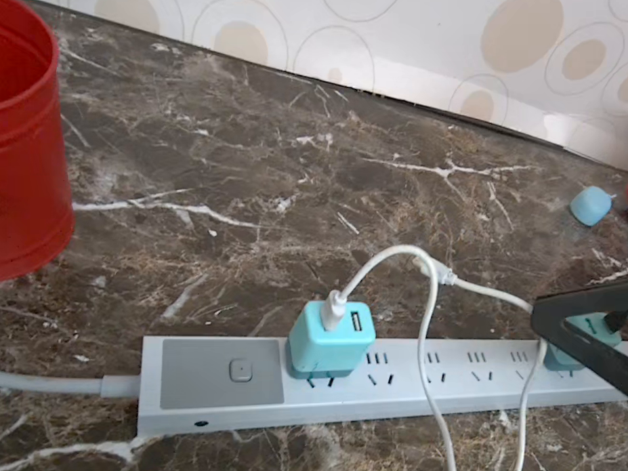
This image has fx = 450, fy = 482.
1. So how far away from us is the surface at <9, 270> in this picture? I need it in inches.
11.3 in
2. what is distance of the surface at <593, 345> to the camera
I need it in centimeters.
20.0 cm
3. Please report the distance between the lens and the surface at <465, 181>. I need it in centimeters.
51.1 cm
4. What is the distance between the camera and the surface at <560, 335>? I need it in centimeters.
21.0 cm
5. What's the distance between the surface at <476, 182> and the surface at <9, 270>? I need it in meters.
0.438 m
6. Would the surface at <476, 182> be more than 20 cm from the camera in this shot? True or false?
true
